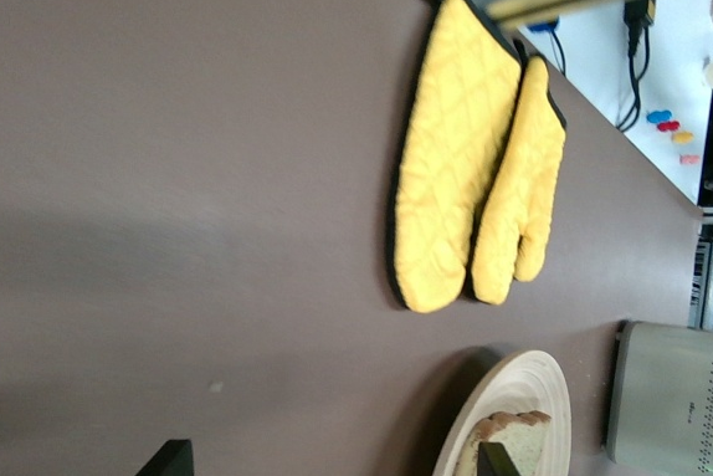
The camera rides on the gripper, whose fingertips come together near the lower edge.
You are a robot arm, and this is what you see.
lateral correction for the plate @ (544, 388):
right
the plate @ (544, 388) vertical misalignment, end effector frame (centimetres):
down 7
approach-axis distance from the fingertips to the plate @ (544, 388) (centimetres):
34
